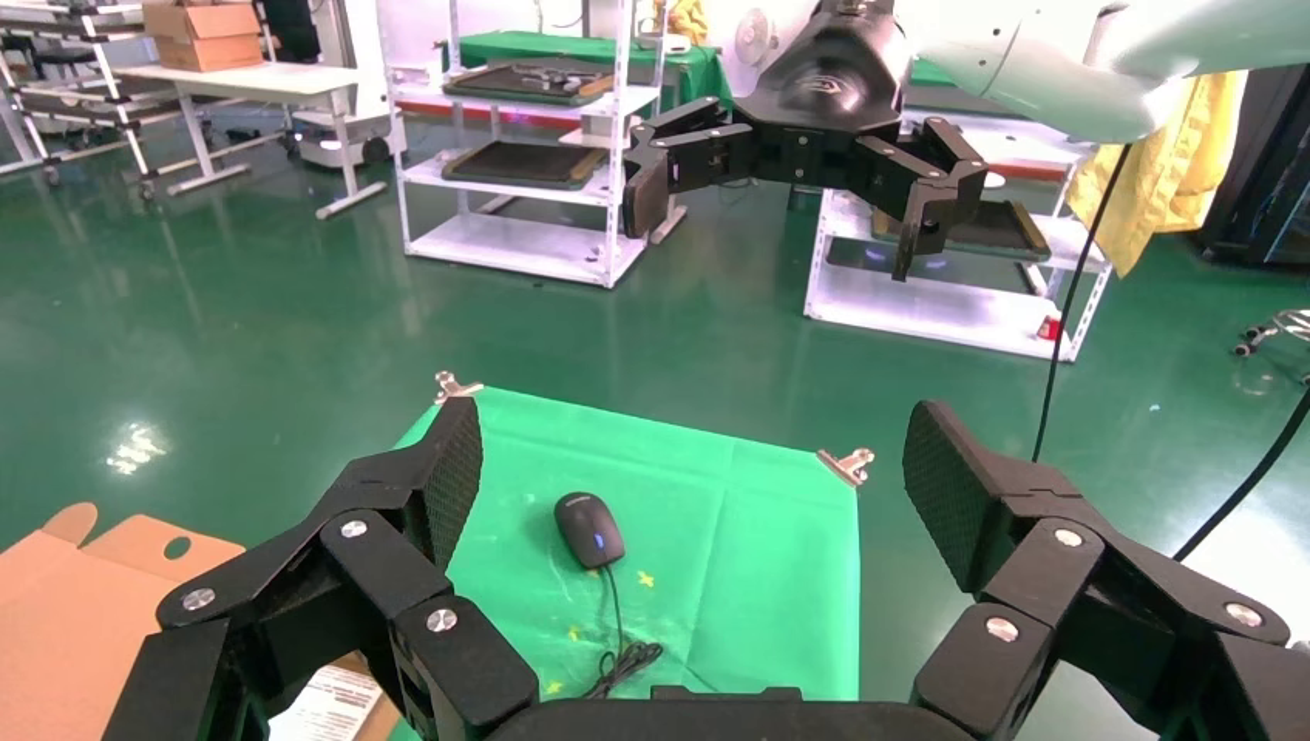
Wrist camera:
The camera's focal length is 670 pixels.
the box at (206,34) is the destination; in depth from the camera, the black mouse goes farther
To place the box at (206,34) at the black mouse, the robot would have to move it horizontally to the right in the image.
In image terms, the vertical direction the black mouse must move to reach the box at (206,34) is up.
